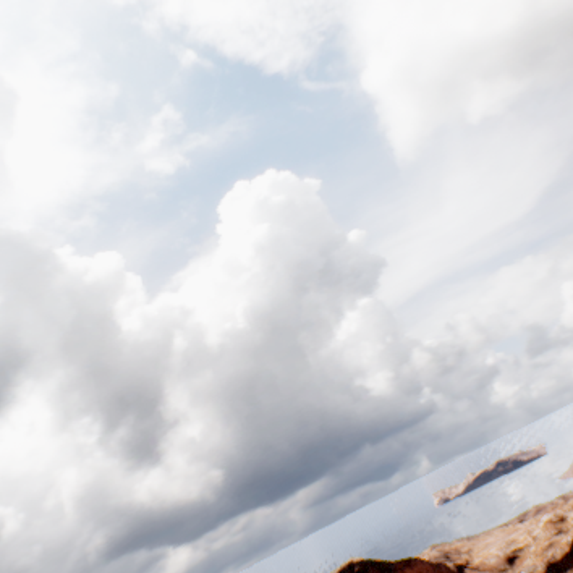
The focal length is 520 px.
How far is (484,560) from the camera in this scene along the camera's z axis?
203 ft

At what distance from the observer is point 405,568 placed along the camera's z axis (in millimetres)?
48742

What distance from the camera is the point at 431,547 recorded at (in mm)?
73348

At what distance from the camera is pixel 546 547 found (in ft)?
189

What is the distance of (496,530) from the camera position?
76.5m
